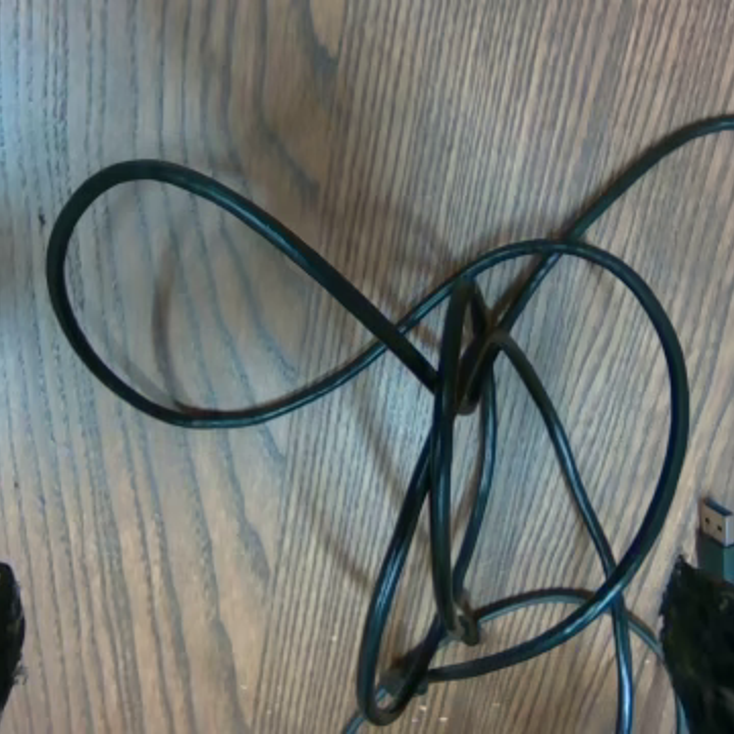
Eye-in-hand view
How far the fingers are from the small plug seen at [716, 529]? (Unit: centimetres)
about 21.8 cm
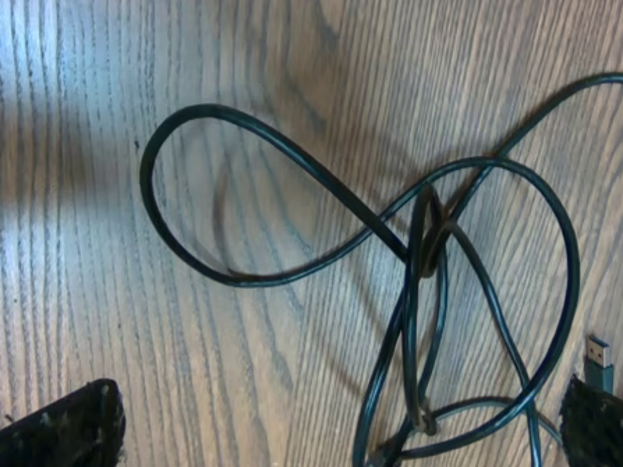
How far the fingers are from the small plug seen at [598, 351]? (Unit: centimetres)
about 21.7 cm
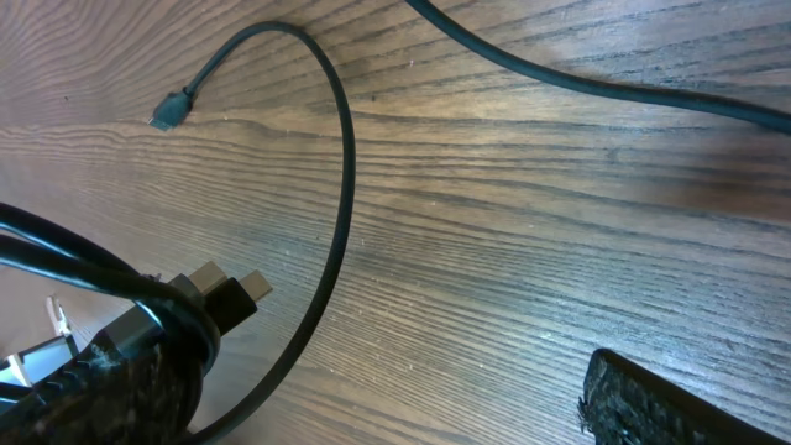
How far the fingers are from the small plug seen at [171, 111]? (Unit: centimetres)
about 25.0 cm
